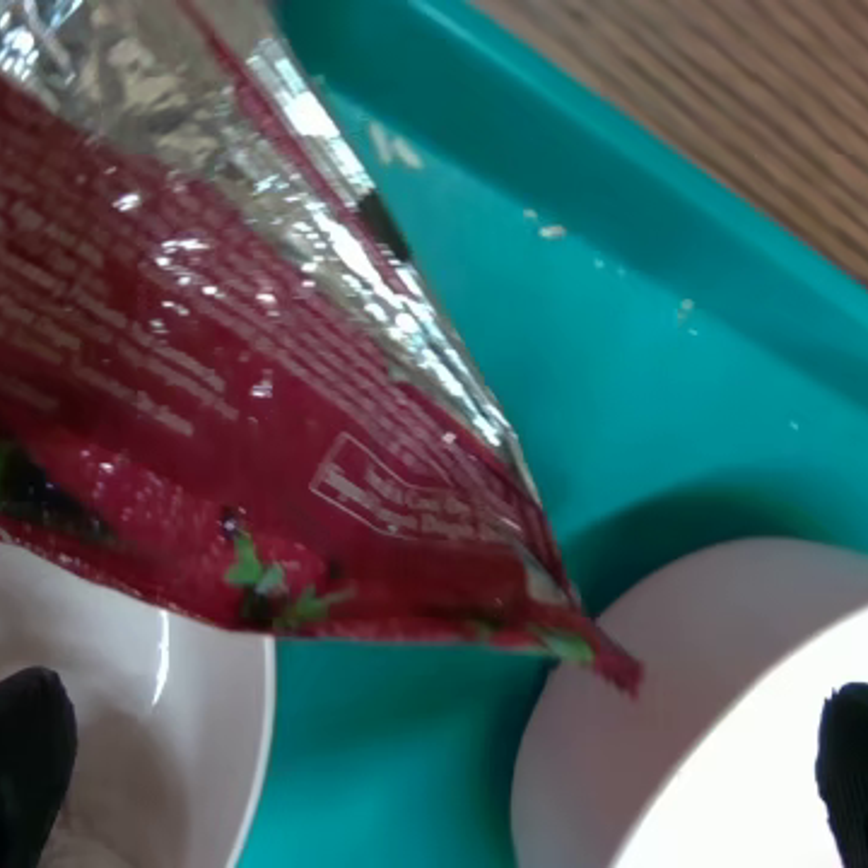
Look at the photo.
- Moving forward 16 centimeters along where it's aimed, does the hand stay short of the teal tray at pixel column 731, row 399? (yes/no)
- No.
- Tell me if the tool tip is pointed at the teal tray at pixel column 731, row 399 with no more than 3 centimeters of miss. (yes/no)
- No.
